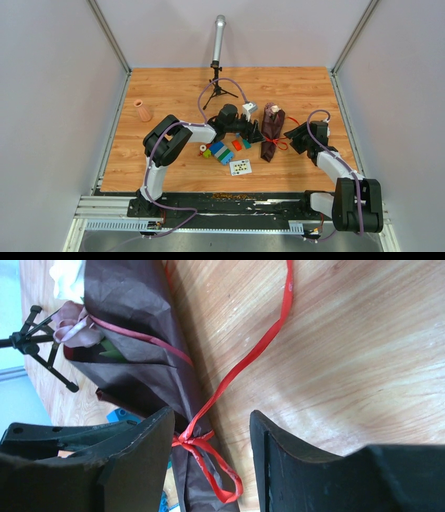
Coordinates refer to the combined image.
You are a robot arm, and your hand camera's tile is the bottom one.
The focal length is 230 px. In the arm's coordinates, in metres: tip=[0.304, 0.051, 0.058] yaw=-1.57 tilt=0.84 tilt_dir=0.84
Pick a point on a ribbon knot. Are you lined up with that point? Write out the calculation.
Ribbon knot: pixel (189, 439)
Going straight down, the gripper lands at: (249, 391)
Offset right in the picture ≈ -0.033 m
Offset up in the picture ≈ -0.039 m
Picture right, in the arm's axes = (cos(yaw), sin(yaw)) = (cos(-1.57), sin(-1.57)) = (0.001, -1.000)
Picture up, in the arm's axes = (-sin(yaw), cos(yaw)) = (1.000, 0.001)
Move = offset right × picture right + offset up × picture up = -0.033 × (0.001, -1.000) + (-0.039) × (1.000, 0.001) = (-0.039, 0.033) m
Target = tip + move = (0.304, 0.051) + (-0.039, 0.033) = (0.265, 0.084) m
Length of the move = √((-0.039)² + 0.033²) = 0.051 m
Lined up (within 0.02 m)? 0.051 ≥ 0.02, so no
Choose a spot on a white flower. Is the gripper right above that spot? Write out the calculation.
White flower: pixel (69, 278)
Going straight down, the gripper lands at: (249, 391)
Offset right in the picture ≈ -0.120 m
Offset up in the picture ≈ 0.087 m
Picture right, in the arm's axes = (cos(yaw), sin(yaw)) = (cos(-1.57), sin(-1.57)) = (0.001, -1.000)
Picture up, in the arm's axes = (-sin(yaw), cos(yaw)) = (1.000, 0.001)
Move = offset right × picture right + offset up × picture up = -0.120 × (0.001, -1.000) + 0.087 × (1.000, 0.001) = (0.087, 0.120) m
Target = tip + move = (0.304, 0.051) + (0.087, 0.120) = (0.391, 0.171) m
Length of the move = √(0.087² + 0.120²) = 0.148 m
Lined up (within 0.02 m)? 0.148 ≥ 0.02, so no
